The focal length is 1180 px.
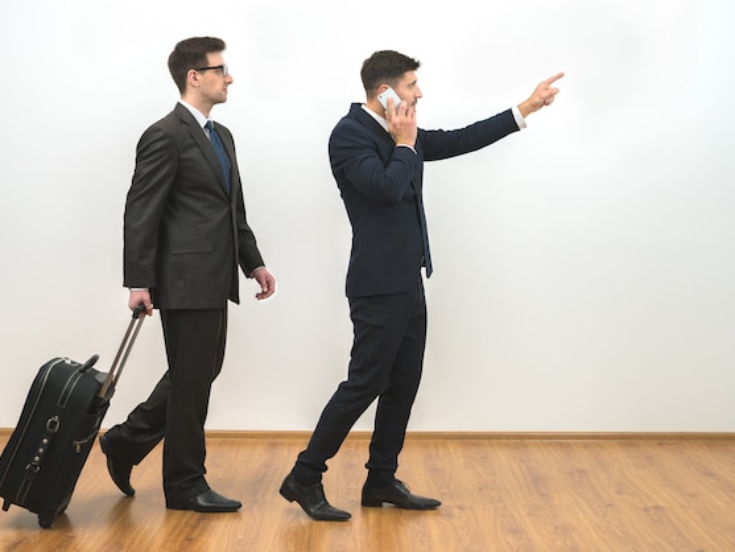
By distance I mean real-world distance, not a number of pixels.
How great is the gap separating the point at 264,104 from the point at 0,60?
3.35 feet

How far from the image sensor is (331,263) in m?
4.52

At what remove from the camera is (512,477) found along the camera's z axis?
13.0 feet

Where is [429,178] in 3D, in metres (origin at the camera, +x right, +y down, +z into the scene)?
(0.24, -0.37, 4.50)

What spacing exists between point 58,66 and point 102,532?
6.40 feet

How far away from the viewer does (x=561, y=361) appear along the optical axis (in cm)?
456

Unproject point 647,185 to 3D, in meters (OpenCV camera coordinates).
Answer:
(1.06, -0.34, 4.49)

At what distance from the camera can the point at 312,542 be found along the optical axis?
128 inches

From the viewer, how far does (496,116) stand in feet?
12.2

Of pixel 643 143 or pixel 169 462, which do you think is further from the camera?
pixel 643 143

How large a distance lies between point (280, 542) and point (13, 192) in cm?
200

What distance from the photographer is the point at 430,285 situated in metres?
4.54

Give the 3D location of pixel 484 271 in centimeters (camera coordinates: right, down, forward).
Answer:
(45, -2, 453)

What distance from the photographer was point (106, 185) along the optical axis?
451cm

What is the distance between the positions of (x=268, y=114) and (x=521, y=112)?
3.87 ft

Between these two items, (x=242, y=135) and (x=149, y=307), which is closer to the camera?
(x=149, y=307)

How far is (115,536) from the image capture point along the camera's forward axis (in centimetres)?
329

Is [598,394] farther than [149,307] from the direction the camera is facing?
Yes

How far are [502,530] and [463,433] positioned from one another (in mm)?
1214

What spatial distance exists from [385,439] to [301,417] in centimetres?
102

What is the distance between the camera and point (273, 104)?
4.47 meters
